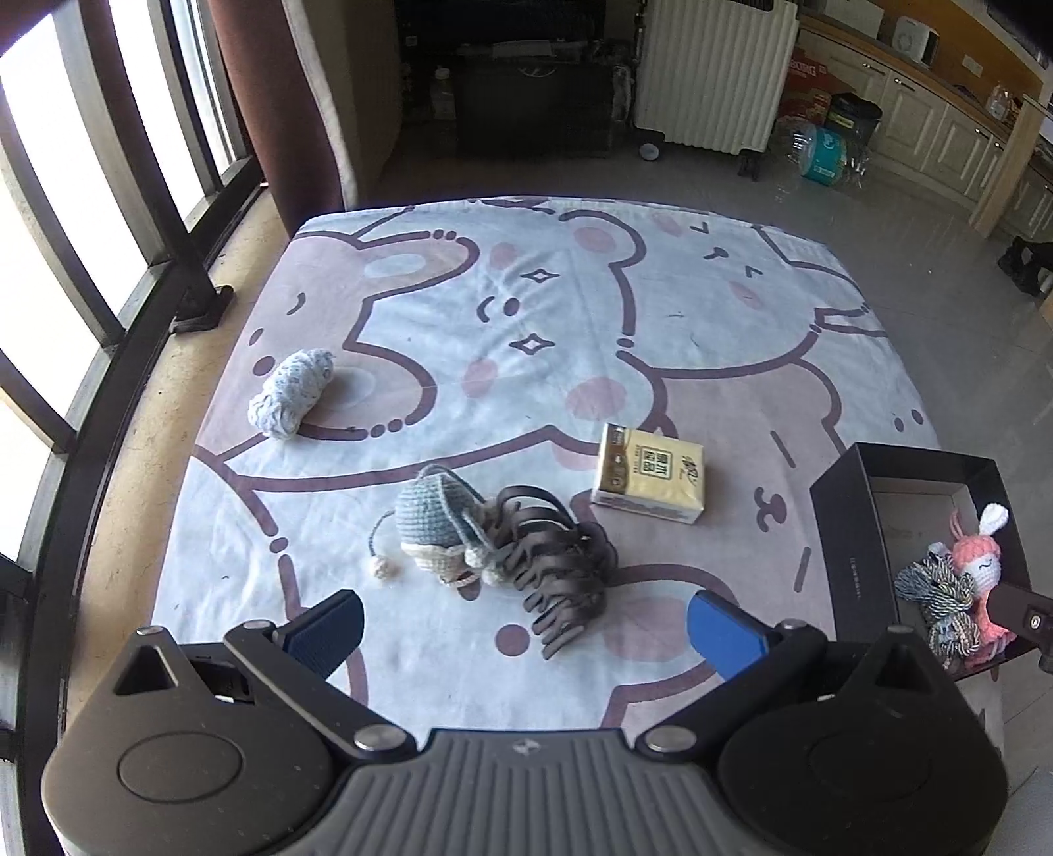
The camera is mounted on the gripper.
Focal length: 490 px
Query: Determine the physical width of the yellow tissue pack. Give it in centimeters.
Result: 7.5
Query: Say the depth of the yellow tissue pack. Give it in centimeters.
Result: 31.7
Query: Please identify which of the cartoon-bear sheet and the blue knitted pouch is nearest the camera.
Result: blue knitted pouch
